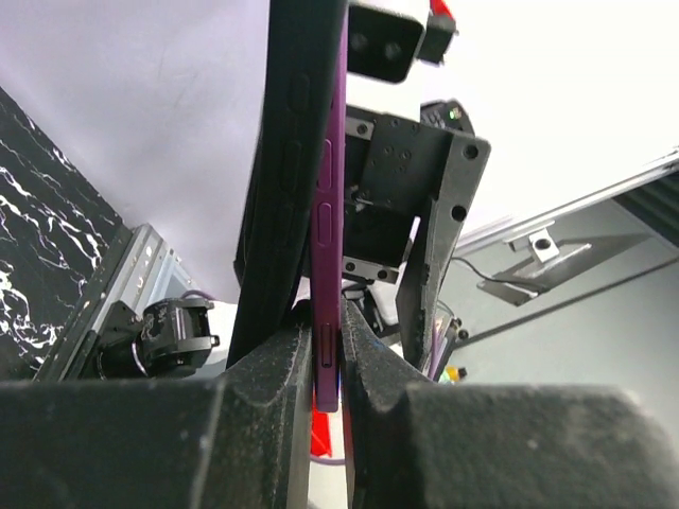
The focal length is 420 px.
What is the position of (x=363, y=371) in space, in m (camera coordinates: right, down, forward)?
(0.006, 0.023, 0.082)

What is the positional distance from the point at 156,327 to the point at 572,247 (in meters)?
0.714

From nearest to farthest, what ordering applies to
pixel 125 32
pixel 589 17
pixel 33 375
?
pixel 33 375 < pixel 125 32 < pixel 589 17

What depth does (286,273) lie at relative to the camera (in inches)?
4.16

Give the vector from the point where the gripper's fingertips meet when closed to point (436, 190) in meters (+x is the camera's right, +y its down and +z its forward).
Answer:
(0.057, -0.053, 0.068)

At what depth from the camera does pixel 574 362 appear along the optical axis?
2525 millimetres

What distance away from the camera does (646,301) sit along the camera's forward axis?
261.7cm

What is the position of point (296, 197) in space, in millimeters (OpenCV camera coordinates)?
(-8, -14, 97)

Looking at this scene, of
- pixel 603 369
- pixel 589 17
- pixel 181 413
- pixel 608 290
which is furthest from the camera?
pixel 608 290

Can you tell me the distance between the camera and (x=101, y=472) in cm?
2.9

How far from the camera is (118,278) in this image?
606 millimetres

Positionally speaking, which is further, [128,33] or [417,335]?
[128,33]

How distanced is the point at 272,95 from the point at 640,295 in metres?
3.279

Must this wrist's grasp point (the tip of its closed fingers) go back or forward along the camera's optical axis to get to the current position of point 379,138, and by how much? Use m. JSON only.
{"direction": "forward", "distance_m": 0.073}

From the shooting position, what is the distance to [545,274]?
0.713 m

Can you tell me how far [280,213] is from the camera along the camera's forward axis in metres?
0.099

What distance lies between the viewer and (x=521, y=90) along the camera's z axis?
0.633 m

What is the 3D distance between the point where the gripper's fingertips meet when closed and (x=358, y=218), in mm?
104

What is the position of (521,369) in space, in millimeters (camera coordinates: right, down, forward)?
(1198, 705, 2606)

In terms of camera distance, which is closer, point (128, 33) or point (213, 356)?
point (213, 356)

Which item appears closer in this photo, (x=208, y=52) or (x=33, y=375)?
(x=33, y=375)

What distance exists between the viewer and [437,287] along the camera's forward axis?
0.623 ft

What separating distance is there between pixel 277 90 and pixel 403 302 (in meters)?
0.152

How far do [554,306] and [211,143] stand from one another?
9.222 feet

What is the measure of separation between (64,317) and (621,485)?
56.8 centimetres

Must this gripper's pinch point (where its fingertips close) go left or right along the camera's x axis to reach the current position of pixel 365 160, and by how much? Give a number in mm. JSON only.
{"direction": "right", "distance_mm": 20}

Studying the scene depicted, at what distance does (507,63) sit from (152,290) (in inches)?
25.51
